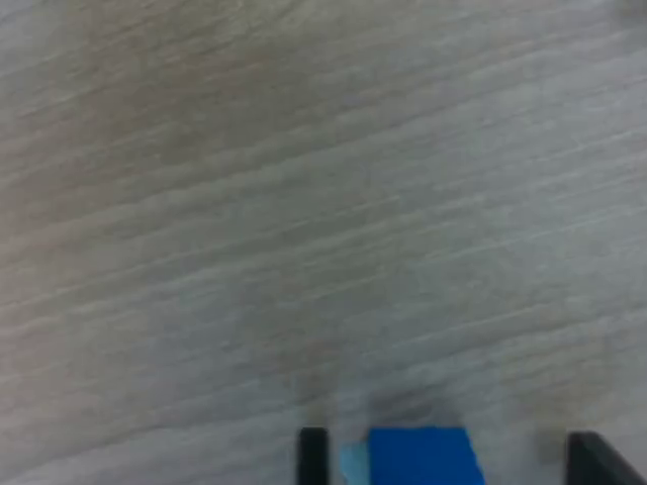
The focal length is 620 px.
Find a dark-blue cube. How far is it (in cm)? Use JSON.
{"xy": [423, 455], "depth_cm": 15.0}
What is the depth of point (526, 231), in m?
0.149
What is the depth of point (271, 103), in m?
0.144
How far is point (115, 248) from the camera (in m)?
0.153
